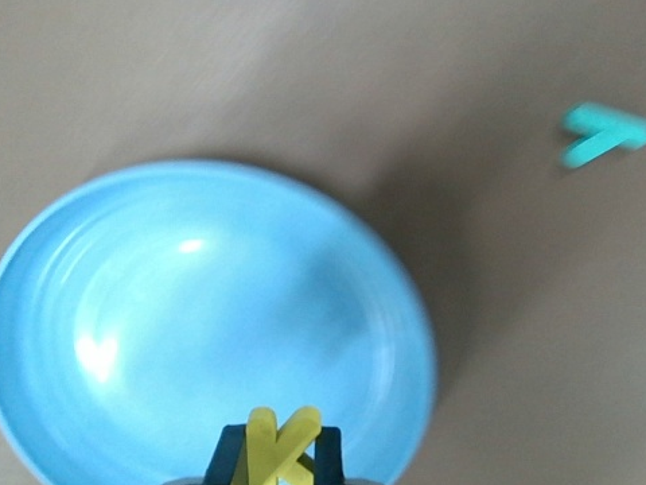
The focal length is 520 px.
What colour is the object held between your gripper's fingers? Yellow
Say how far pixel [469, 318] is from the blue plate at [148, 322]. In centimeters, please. 14.7
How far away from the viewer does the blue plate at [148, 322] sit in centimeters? 23.5
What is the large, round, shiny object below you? A plate
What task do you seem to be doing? Putting small objects on a plate
